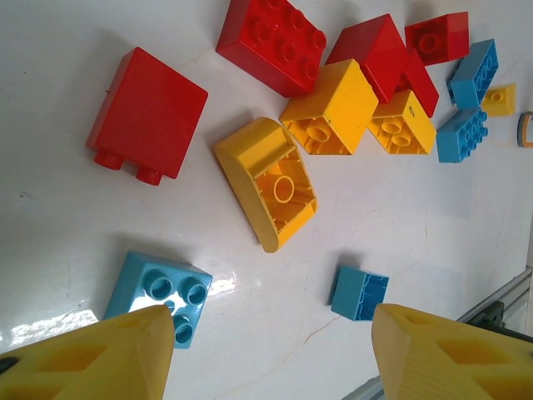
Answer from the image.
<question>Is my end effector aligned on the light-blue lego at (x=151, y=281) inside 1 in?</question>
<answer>No</answer>
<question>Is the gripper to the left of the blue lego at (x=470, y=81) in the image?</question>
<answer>Yes</answer>
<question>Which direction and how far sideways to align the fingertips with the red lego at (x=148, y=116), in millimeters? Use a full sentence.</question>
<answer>The lateral move that lines the hand up with the red lego at (x=148, y=116) is 45 mm to the left.</answer>
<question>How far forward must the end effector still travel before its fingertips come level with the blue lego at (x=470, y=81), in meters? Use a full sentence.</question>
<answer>Counting only the direction the gripper points, the blue lego at (x=470, y=81) is ahead of the jaw tips by 0.238 m.</answer>
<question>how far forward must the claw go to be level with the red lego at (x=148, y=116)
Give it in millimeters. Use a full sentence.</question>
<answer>The gripper's remaining advance to be level with the red lego at (x=148, y=116) is 51 mm.</answer>
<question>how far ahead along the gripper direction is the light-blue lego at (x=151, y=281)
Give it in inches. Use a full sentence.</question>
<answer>In the pointing direction, the distance still to close between the jaws and the light-blue lego at (x=151, y=281) is 1.0 in.</answer>
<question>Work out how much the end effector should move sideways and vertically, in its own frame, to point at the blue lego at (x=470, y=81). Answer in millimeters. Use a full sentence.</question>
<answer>To center the blue lego at (x=470, y=81) on the tool axis, the gripper moves 178 mm to the right and 42 mm up.</answer>
